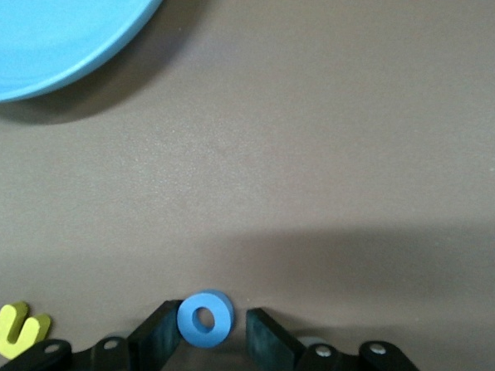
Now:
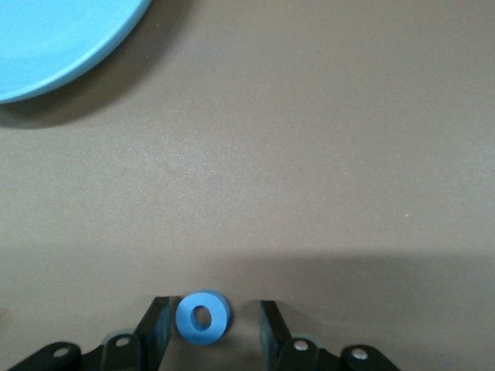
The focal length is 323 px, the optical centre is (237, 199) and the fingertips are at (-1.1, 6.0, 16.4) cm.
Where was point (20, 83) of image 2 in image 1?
[38, 76]
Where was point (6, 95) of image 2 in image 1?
[22, 90]
